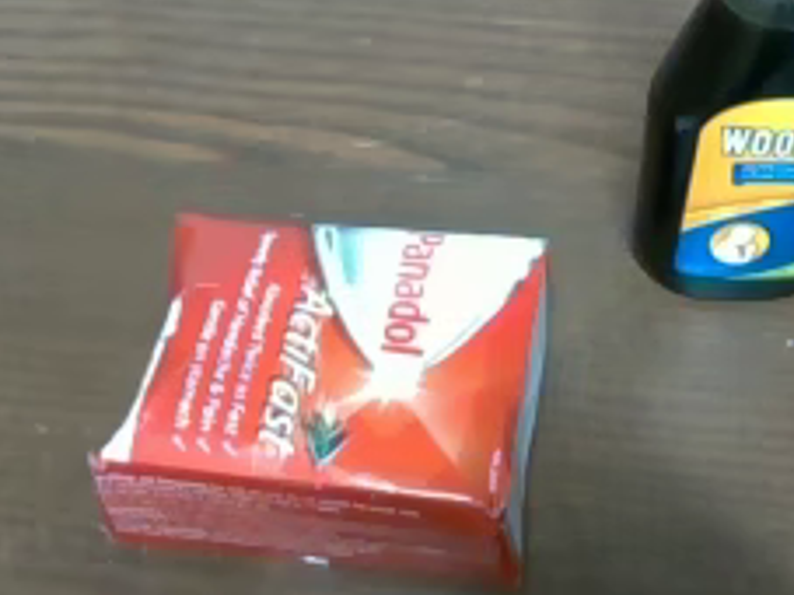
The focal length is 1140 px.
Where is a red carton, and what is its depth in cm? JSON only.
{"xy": [323, 435], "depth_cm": 21.9}
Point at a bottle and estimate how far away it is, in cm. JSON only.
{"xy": [767, 103], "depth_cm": 23.4}
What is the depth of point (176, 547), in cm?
24.0
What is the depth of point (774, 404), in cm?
26.3
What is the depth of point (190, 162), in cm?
31.8
